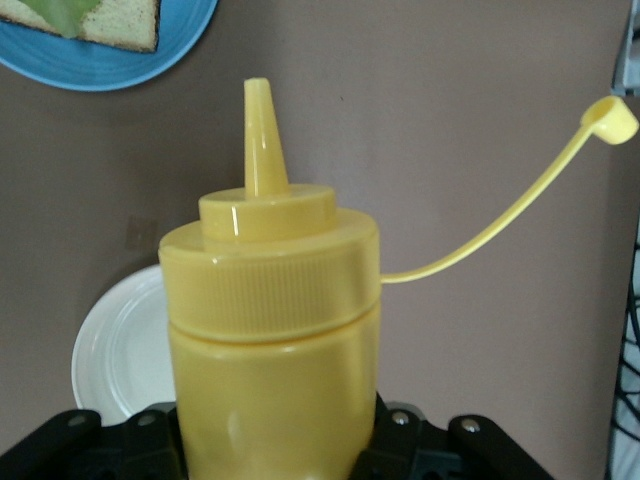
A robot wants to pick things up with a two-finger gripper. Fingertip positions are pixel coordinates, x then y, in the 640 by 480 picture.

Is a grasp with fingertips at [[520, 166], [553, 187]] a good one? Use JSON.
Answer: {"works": true}

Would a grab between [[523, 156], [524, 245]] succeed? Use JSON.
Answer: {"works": true}

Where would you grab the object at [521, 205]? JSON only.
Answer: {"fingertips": [[488, 209], [515, 228]]}

